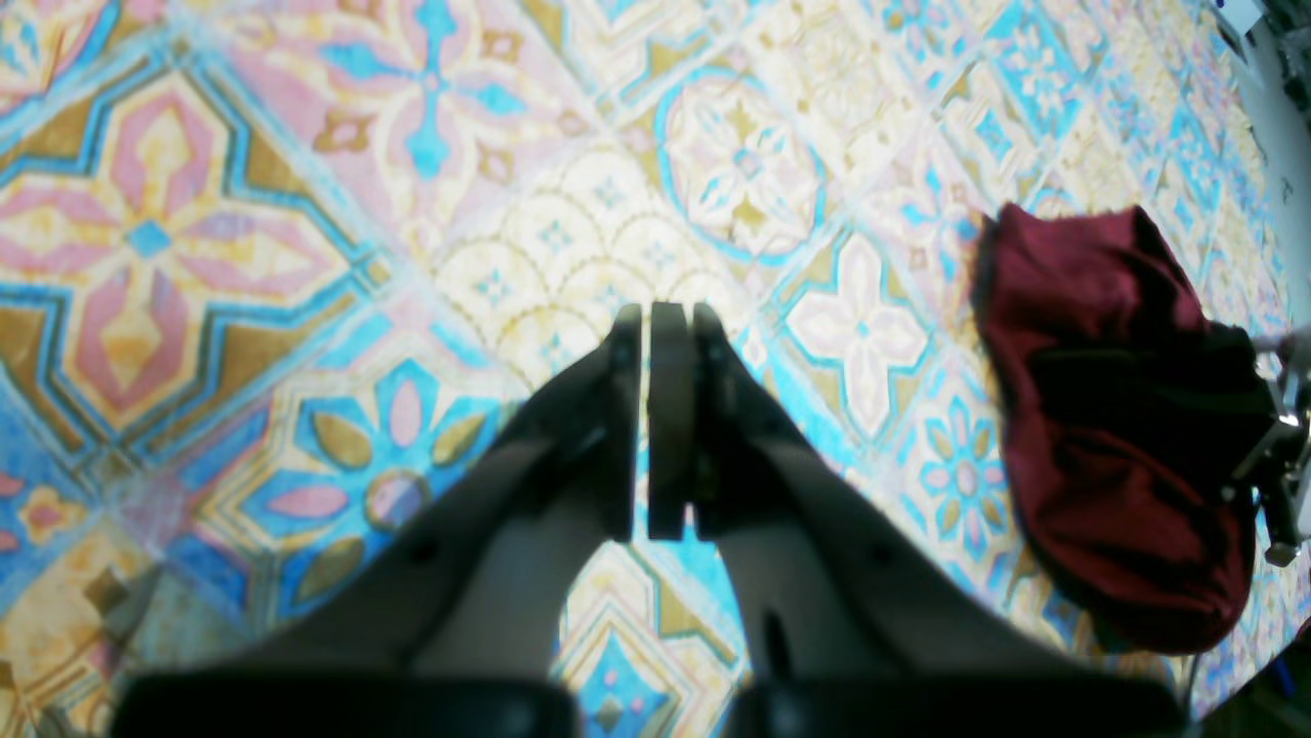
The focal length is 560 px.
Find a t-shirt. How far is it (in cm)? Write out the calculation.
Location: (1107, 411)
Endpoints: (1099, 215), (1183, 654)
Size in pixels = sqrt((1183 - 1099)**2 + (654 - 215)**2) = 447 px
Physical size ~ 23.9 cm
Distance from the camera = focal length * physical size / size in pixels = 560 * 23.9 / 447 = 29.9 cm
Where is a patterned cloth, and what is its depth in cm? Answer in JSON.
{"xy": [307, 206], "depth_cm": 15.6}
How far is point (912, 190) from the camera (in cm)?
28.3
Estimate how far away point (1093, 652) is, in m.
0.288
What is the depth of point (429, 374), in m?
0.162
